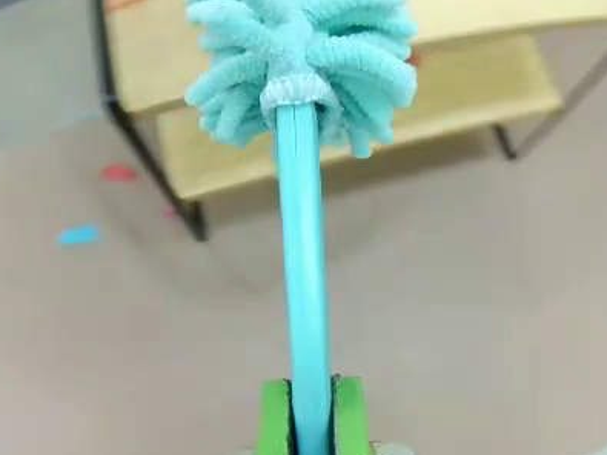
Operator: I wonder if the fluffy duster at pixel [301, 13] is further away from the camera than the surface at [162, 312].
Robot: no
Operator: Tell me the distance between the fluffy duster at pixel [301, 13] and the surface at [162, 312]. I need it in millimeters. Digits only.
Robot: 549
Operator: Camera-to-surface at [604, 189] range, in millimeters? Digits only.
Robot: 682
